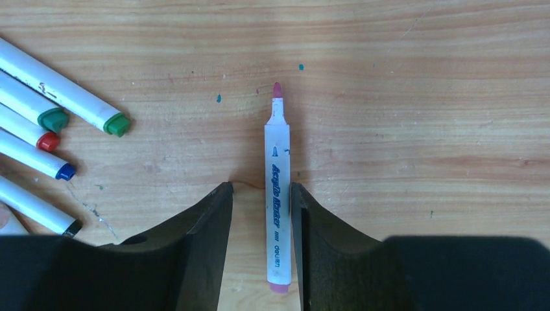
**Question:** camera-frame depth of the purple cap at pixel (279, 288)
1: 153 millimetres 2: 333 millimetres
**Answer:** 1

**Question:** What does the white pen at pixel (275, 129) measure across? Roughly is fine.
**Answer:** 12 millimetres

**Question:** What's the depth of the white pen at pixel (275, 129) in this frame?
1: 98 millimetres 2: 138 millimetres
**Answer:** 2

